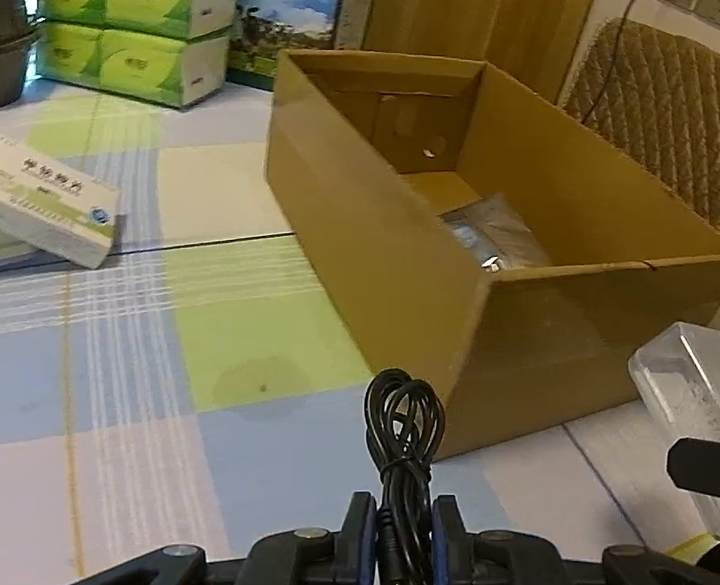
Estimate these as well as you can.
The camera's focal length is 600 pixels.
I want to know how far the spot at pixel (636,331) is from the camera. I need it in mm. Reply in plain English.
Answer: The spot at pixel (636,331) lies at roughly 330 millimeters from the camera.
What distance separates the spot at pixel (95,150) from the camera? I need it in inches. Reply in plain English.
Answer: Seen from the camera, the spot at pixel (95,150) lies at a depth of 22.1 inches.
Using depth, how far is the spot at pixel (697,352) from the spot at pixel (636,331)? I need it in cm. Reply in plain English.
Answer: The spot at pixel (697,352) and the spot at pixel (636,331) sit about 12.2 centimeters from each other.
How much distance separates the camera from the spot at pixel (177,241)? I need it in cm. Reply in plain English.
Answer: The camera sees the spot at pixel (177,241) at a depth of 46.4 centimeters.
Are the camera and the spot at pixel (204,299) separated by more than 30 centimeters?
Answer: yes
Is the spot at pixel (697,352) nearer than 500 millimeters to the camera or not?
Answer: yes
